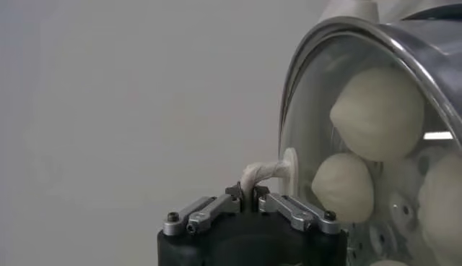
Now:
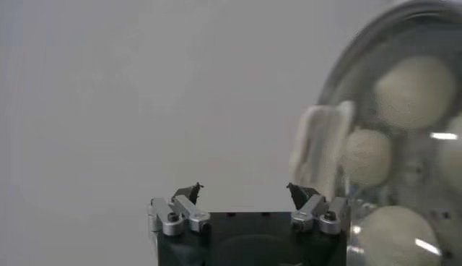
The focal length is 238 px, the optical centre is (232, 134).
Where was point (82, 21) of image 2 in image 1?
out of view
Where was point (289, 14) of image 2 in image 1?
[219, 35]
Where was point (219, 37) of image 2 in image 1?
[151, 83]
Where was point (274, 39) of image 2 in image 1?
[211, 66]
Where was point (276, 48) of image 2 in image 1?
[215, 75]
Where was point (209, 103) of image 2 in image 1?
[161, 155]
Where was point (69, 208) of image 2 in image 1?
out of view
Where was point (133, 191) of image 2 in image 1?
out of view
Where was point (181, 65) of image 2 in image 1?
[119, 125]
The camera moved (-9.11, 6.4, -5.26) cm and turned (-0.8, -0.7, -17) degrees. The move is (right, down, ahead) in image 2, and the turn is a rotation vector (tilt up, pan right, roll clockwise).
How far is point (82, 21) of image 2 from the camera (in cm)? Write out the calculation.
In image 1: out of view, so can't triangulate
Depth ≈ 50.3 cm
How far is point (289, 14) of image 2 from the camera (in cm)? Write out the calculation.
In image 1: (219, 35)
Lens distortion: small
Corrected for the turn = (219, 35) rotated by (0.8, 0.7, 17) degrees = (252, 32)
Disparity in x = 252 − 289 = -37 px
Pixels from centre = 252 − 232 = 20 px
Depth = (focal length × move right − pixels from centre × move ahead) ÷ disparity = (238 × (-9.11) − 20 × (-5.26)) ÷ (-37) = (-2168.18 − (-105.2)) ÷ (-37) = -2062.98 ÷ (-37) = 55.8 cm
